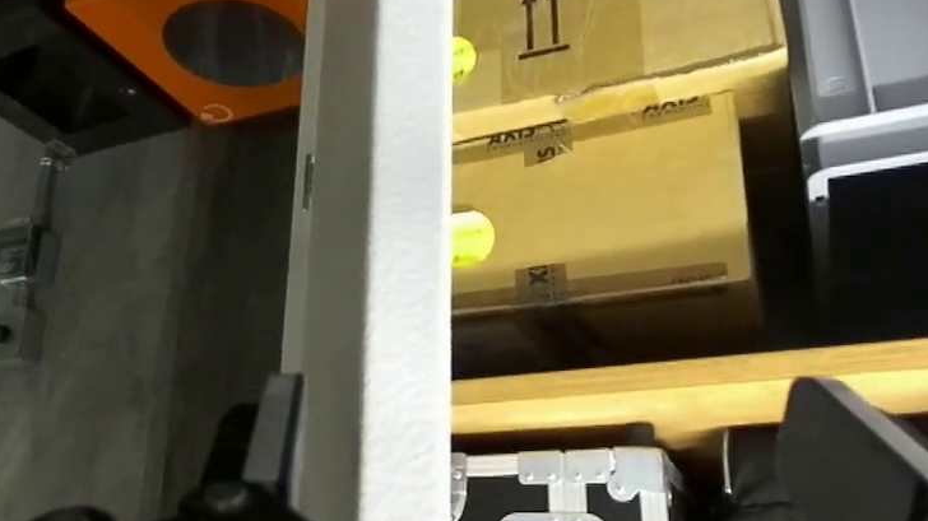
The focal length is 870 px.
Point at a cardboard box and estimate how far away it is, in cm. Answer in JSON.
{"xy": [599, 227], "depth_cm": 83.7}
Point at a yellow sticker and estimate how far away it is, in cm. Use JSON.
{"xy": [479, 237], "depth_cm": 88.4}
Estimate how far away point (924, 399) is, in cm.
68.4
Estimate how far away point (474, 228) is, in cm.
88.8
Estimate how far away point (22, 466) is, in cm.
134.6
